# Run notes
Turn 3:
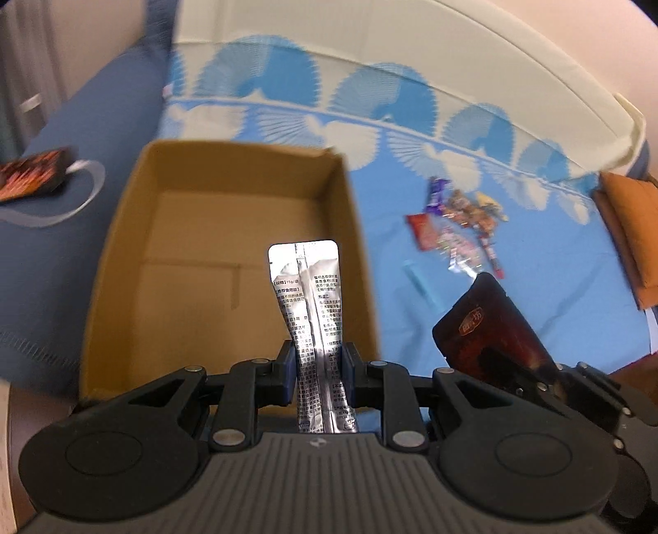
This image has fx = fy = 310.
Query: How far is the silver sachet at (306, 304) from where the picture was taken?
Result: 6.1 in.
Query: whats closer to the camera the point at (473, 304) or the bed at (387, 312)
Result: The point at (473, 304).
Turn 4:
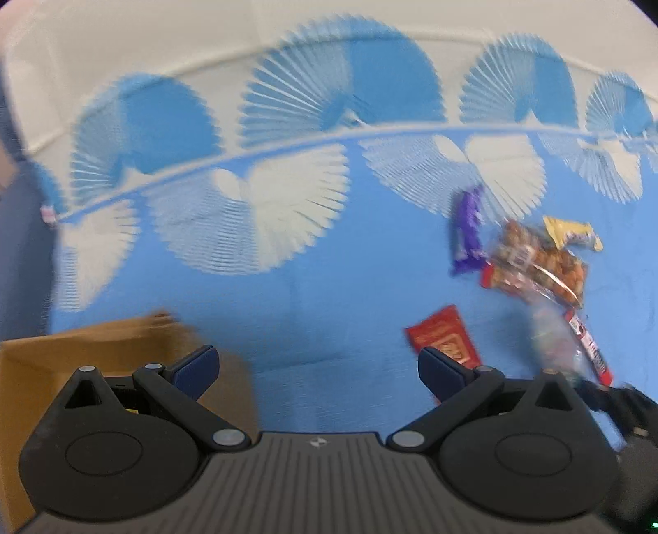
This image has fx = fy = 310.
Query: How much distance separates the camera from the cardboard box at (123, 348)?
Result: 7.8 in.
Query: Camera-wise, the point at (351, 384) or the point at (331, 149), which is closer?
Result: The point at (351, 384).
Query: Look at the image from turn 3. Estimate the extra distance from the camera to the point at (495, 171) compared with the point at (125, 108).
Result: 13.4 in.
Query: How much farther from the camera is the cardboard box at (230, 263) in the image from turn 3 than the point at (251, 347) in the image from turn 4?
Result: 4.1 in.
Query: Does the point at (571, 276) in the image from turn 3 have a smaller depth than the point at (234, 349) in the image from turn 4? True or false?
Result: False.
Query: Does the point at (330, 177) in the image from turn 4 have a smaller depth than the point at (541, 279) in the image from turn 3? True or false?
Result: True.
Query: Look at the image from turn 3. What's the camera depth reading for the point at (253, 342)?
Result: 14.0 in.
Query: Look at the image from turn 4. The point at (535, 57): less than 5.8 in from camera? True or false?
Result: False.
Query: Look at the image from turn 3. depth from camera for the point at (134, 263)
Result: 13.2 in.
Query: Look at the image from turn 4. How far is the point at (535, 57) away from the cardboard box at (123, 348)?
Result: 24.4 in.
